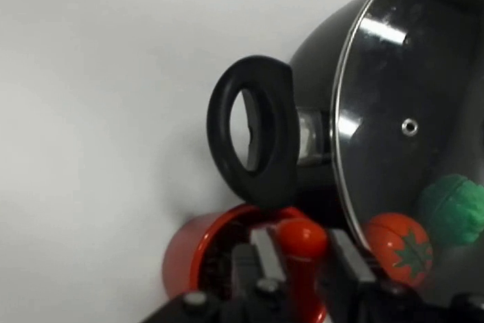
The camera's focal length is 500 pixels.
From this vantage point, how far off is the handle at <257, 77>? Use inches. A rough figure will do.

From the viewpoint of this photo, the handle at <257, 77> is 10 in away.

